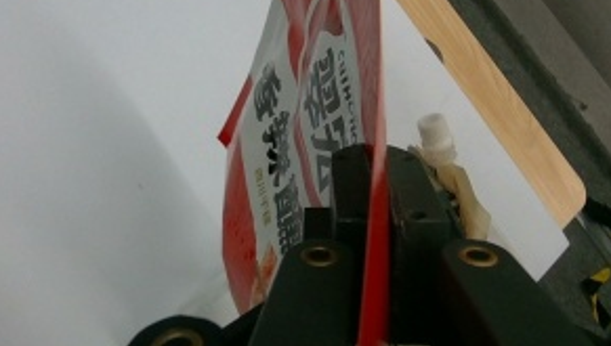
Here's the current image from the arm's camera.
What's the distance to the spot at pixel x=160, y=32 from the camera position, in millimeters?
400 mm
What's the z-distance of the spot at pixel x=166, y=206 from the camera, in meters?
0.361 m
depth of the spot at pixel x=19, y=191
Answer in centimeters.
33.4 cm
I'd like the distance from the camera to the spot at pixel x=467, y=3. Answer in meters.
1.390 m
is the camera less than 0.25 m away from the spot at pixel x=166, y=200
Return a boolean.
false
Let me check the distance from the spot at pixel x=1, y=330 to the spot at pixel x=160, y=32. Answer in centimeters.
25.3 cm
